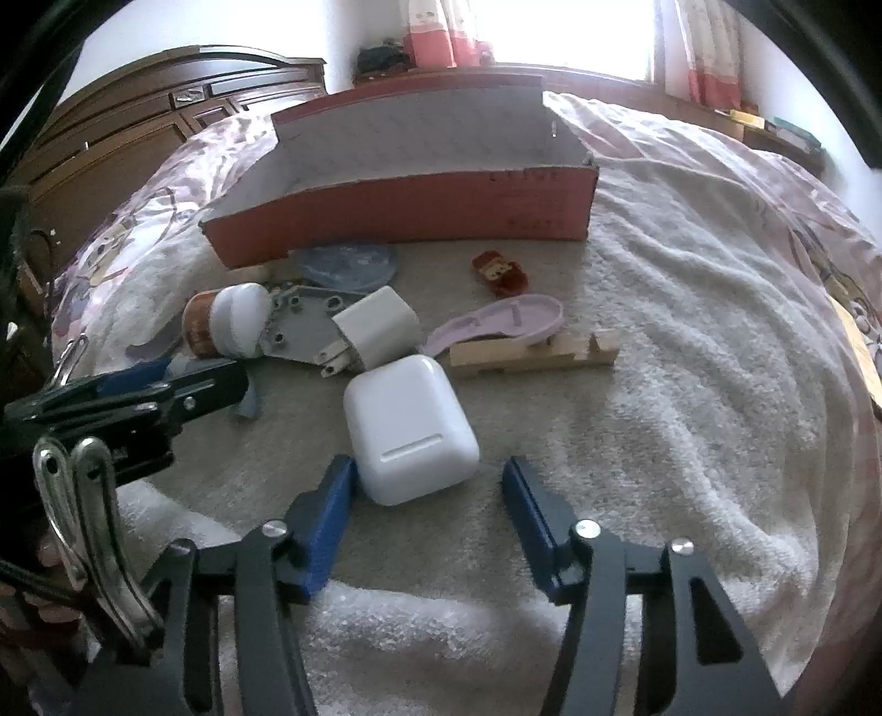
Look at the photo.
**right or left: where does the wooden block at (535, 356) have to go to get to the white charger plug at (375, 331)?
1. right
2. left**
2. left

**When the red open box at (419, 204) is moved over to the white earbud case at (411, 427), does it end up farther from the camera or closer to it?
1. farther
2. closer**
2. closer

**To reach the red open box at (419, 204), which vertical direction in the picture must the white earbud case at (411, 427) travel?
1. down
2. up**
2. up

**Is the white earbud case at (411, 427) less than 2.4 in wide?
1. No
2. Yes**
2. Yes

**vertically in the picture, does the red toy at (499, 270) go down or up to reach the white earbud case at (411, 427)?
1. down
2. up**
1. down

